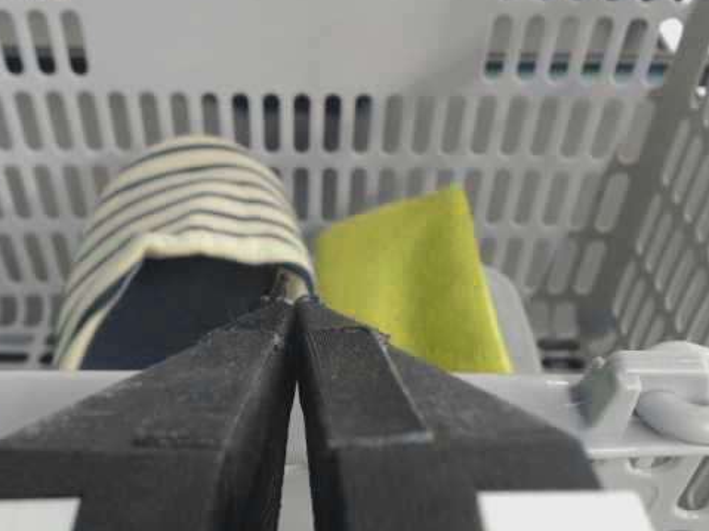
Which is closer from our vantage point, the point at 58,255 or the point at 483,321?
the point at 483,321

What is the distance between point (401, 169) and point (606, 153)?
0.361 ft

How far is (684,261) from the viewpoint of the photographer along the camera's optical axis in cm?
45.8

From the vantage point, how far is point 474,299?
0.410 m

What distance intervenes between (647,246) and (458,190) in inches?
4.64

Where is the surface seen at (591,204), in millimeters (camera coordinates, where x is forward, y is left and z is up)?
(531, -132, 34)

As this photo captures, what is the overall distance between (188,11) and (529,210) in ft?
0.745

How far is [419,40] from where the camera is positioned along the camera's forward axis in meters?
0.448

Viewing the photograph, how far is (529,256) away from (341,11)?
0.636ft

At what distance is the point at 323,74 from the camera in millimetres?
460

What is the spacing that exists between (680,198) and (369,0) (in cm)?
17.9

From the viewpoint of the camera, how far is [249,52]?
45.0cm

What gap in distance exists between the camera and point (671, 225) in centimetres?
47.5

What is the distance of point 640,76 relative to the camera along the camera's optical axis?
1.550 ft

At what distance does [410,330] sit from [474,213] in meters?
0.136

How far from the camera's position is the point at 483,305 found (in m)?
0.406

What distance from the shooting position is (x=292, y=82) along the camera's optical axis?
46.2cm

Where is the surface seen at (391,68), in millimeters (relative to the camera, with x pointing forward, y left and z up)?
(459, -18, 95)

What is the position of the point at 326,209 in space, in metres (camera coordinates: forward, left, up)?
(0.522, 0.016, 0.031)
